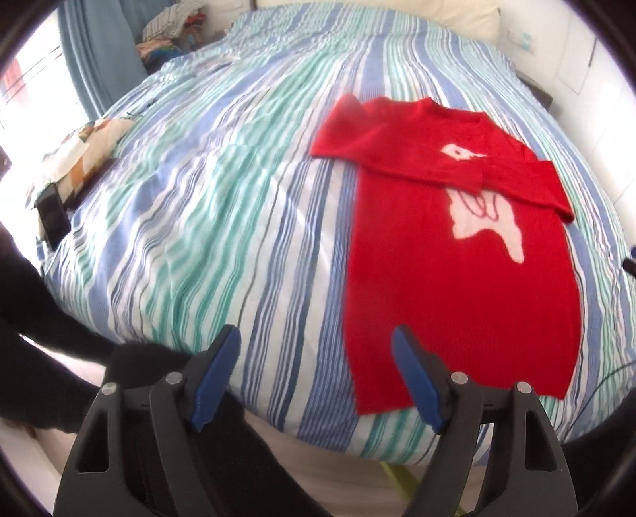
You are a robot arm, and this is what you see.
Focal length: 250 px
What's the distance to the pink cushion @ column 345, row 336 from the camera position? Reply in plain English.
The camera can't see the pink cushion from here.
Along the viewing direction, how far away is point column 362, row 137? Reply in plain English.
The distance from the camera to point column 362, row 137 is 11.6 inches.
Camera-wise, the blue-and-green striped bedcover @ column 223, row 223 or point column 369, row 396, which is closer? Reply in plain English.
The nearer to the camera, of the blue-and-green striped bedcover @ column 223, row 223 and point column 369, row 396, is point column 369, row 396.
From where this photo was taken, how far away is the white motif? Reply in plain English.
Seen from the camera, the white motif lies at a depth of 8.7 inches.
